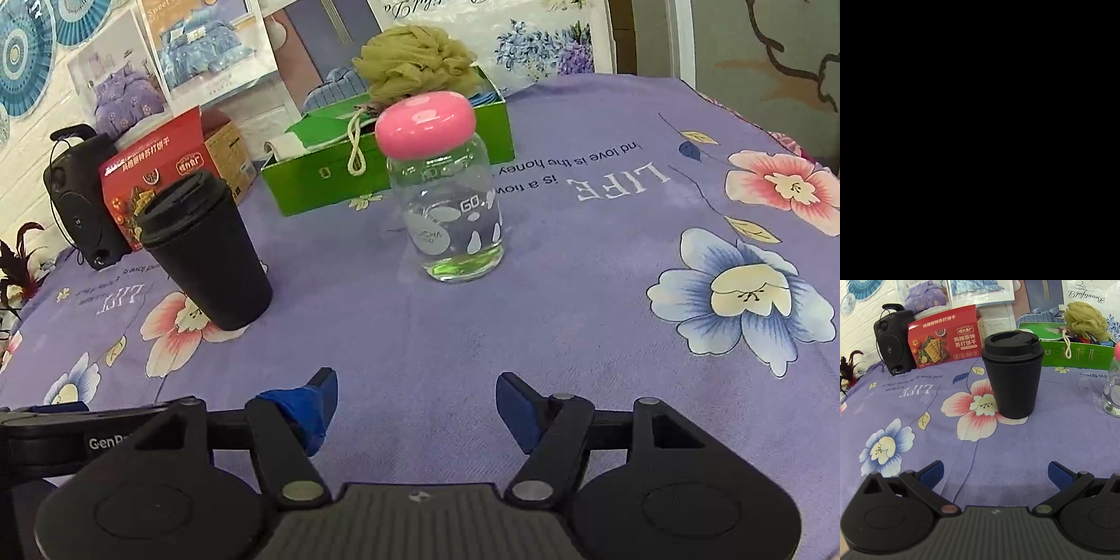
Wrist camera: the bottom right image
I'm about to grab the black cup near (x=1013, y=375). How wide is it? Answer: That'd be about 7.5 cm.
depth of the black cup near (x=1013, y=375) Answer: 19.4 cm from the camera.
